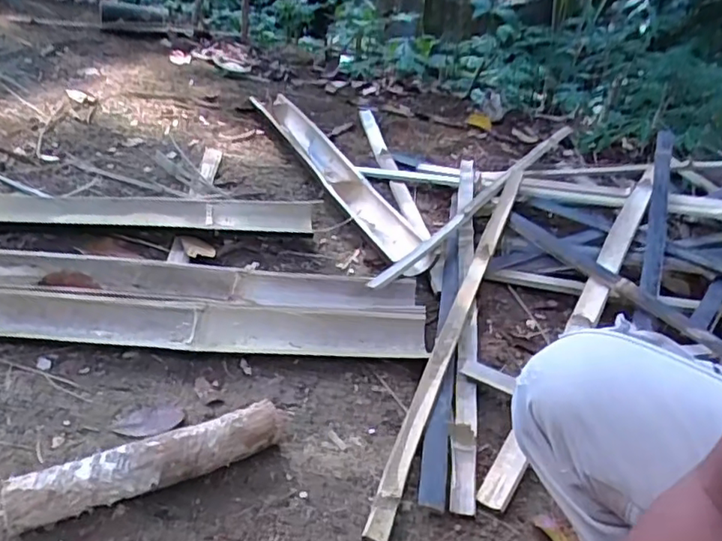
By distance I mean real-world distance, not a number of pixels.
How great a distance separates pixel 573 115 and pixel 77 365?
173.5 centimetres

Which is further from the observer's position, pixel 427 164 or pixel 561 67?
pixel 561 67

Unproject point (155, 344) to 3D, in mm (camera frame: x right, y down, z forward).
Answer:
(-321, 115, 932)

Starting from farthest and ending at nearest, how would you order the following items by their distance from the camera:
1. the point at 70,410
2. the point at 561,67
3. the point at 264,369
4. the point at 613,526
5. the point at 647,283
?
the point at 561,67
the point at 647,283
the point at 264,369
the point at 70,410
the point at 613,526

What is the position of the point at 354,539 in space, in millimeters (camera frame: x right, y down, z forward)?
(-8, 321, 719)

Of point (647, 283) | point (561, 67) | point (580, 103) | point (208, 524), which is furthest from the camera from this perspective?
point (561, 67)

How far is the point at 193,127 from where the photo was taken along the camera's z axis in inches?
63.08

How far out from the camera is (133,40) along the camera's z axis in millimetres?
2272

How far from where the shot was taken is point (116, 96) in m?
1.74

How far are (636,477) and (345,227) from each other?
86.5 cm

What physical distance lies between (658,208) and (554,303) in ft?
0.97

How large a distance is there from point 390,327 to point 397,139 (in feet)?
2.58

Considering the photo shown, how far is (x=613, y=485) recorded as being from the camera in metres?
0.45

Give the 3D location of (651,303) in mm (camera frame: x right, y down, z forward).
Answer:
(499, 56, 1046)

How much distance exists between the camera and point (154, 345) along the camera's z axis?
92.3 cm

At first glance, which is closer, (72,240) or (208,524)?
(208,524)

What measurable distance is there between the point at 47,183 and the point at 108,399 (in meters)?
0.67

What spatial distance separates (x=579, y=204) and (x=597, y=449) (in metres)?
0.98

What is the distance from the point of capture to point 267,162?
1496mm

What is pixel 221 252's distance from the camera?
3.764 ft

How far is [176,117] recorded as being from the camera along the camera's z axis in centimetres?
165.0

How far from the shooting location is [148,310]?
93.7 cm

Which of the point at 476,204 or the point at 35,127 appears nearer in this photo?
the point at 476,204
